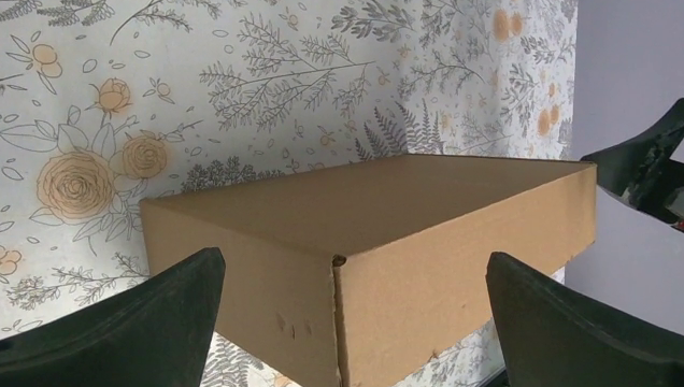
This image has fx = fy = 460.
[request] Give me the depth of the point at column 597, row 288. Use metres.
[reply] 0.829 metres from the camera.
[request] distance camera the point at column 486, row 185
Use metres.
[reply] I'd estimate 0.272 metres.
[request] How far is the point at column 31, row 314 from me, looking through this camera? Use metres.
[reply] It's about 0.259 metres away.
[request] Say the depth of the point at column 310, row 30. Use metres.
[reply] I'd estimate 0.366 metres.
[request] From where this photo was taken, how far away is the point at column 358, row 188? Use metres.
[reply] Its depth is about 0.285 metres.
[request] Find the depth of the point at column 566, row 220. Use metres.
[reply] I'd estimate 0.292 metres.
[request] How far is the point at column 102, row 117 from where the picture was taken? Use metres.
[reply] 0.272 metres or so.
